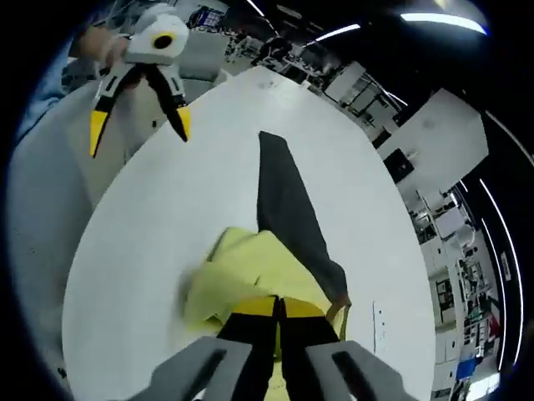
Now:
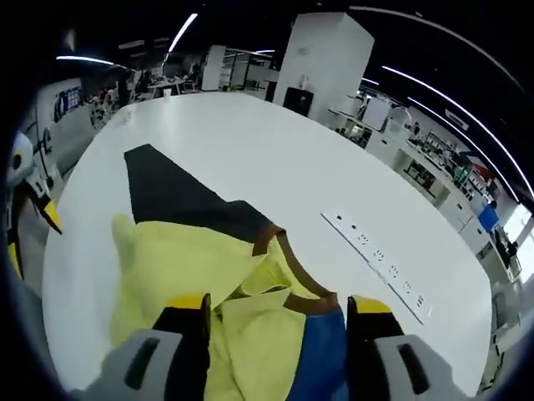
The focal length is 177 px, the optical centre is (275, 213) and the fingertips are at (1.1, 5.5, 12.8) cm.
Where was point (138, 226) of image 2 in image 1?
[263, 236]
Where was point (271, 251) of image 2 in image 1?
[337, 317]
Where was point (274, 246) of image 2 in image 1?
[341, 313]
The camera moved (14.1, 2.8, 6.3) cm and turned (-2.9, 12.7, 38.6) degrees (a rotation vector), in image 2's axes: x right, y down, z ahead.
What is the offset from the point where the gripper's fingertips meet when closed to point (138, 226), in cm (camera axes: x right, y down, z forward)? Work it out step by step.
Match in image 1: (263, 236)
Lens distortion: too large to triangulate
Depth by eye: about 19.3 cm
Right of the camera: about -19.2 cm
Down from the camera: about 1.8 cm
Offset = (right, down, depth) - fingertips = (-19.2, 1.8, 19.3) - (1.1, 5.5, 12.8) = (-20.3, -3.7, 6.5) cm
Between the fingers? no
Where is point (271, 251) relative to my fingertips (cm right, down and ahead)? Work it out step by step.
Match in image 1: (337, 317)
Lens distortion: too large to triangulate
Depth by eye: about 22.4 cm
Right of the camera = (x - centre x) * depth / focal length = (271 - 275) * 22.4 / 177 = -0.5 cm
Down from the camera = (y - centre y) * depth / focal length = (251 - 213) * 22.4 / 177 = 4.8 cm
Offset = (right, down, depth) - fingertips = (-0.5, 4.8, 22.4) - (1.1, 5.5, 12.8) = (-1.6, -0.7, 9.6) cm
Between the fingers? no
